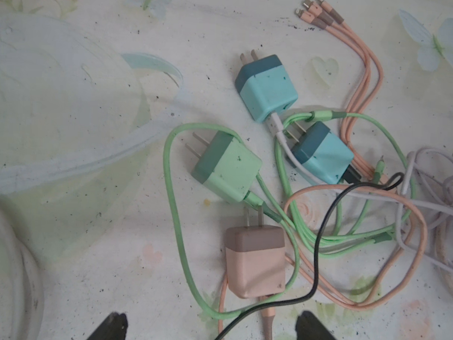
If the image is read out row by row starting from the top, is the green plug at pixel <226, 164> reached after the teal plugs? yes
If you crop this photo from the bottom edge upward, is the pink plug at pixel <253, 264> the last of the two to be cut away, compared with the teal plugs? no
